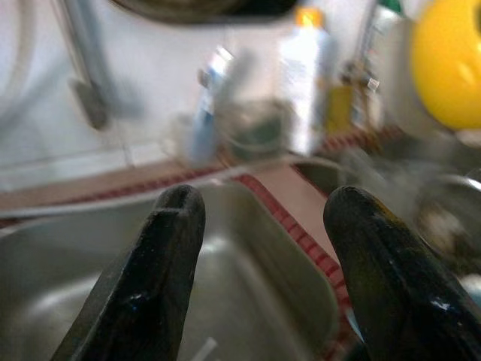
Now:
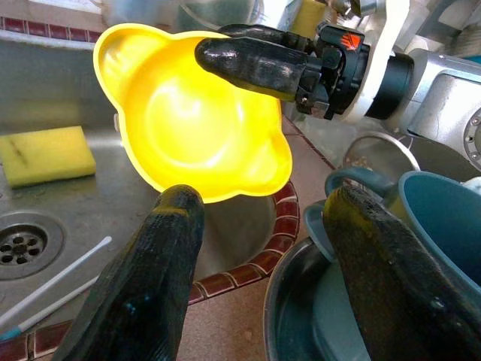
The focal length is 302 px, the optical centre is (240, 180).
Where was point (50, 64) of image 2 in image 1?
[150, 209]
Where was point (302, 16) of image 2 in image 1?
[333, 100]
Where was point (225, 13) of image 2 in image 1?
[264, 133]
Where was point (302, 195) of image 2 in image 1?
hidden
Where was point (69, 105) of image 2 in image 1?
hidden
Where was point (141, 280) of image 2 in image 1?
on the gripper
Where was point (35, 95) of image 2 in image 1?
hidden
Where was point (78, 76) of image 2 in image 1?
hidden
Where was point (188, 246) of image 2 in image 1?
on the gripper
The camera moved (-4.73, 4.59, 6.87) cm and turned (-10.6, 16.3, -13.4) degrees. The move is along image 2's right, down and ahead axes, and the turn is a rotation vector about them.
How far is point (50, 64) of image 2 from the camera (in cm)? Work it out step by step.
Same point in image 1: (150, 209)
Lens distortion: small
Corrected for the turn = (150, 209) rotated by (10.6, -16.3, 13.4) degrees = (46, 117)
Parallax in y = 117 - 64 = 53 px
Pixels from centre = 117 - 180 = -63 px
Depth = (focal length · move down - pixels from centre · move ahead) / parallax = (302 · 4.59 - (-63) · 6.87) / 53 = (1386.18 - (-432.81)) / 53 = 1818.99 / 53 = 34.3 cm
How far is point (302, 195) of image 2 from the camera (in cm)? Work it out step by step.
Same point in image 1: hidden, so can't triangulate
Depth ≈ 26.4 cm
